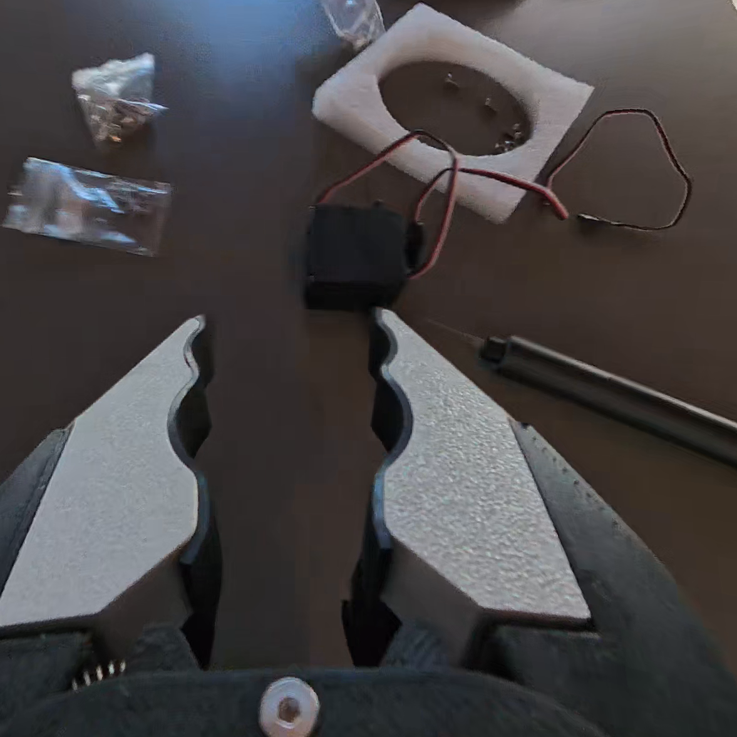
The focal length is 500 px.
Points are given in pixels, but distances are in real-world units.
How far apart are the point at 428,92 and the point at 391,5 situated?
0.086 m

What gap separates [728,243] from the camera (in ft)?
0.963

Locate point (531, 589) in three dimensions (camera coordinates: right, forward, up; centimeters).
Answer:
(2.0, 7.0, -2.9)

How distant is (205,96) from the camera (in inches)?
9.94

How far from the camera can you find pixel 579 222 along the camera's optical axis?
0.275 m

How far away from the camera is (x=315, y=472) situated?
182 millimetres

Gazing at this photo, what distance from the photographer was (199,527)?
0.071 m

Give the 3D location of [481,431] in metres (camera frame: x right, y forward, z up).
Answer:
(0.019, 0.096, -0.011)

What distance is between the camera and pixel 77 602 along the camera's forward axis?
0.059 metres

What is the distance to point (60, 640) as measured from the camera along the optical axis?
0.056 metres

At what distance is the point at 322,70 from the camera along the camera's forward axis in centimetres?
28.3

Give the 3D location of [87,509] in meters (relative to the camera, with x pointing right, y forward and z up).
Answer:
(-0.044, 0.071, -0.021)

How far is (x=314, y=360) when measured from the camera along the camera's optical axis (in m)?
0.202
